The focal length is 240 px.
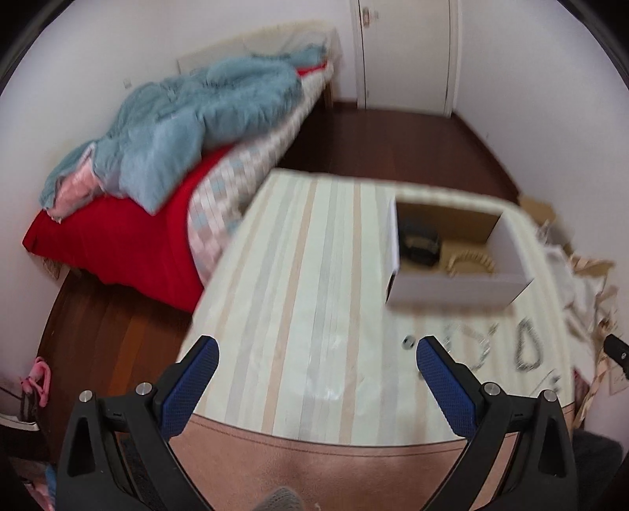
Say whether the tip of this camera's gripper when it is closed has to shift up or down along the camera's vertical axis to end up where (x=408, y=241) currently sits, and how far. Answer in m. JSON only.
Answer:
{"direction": "up", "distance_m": 0.067}

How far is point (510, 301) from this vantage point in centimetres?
24.2

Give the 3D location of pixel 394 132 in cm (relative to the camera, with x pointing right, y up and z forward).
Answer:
(58.7, 100.9, 154.5)

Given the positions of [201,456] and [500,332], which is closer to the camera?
[201,456]

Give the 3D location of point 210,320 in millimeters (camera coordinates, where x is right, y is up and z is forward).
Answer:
(-142, -73, 299)

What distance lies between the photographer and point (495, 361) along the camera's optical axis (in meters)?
0.221

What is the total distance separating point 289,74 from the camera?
2.702ft

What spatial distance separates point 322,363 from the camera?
256mm

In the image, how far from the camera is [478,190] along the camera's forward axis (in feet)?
3.585

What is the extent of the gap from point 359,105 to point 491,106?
1267 mm

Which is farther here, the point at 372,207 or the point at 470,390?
the point at 372,207

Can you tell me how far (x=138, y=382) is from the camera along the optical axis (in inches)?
25.80

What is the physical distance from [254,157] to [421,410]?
612 mm

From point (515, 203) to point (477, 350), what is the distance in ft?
4.322

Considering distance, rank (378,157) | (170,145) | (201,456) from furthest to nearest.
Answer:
(378,157) > (170,145) > (201,456)

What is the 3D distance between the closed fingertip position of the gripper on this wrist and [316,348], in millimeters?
149

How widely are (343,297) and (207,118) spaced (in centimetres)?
46.9

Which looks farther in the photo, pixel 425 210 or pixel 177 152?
pixel 177 152

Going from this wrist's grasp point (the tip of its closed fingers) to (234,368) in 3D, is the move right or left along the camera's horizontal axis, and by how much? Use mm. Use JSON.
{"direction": "left", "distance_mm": 97}

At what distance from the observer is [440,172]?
1198mm

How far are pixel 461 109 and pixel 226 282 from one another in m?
2.413

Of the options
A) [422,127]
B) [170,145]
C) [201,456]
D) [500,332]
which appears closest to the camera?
[201,456]

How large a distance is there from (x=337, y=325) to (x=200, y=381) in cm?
21.2

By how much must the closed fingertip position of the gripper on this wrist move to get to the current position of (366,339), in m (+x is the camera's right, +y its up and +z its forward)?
(0.059, -0.049, 0.136)

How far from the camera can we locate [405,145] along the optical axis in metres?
1.412

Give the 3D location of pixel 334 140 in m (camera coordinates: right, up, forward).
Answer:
(0.129, 0.875, 1.501)

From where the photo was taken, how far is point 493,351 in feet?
0.755
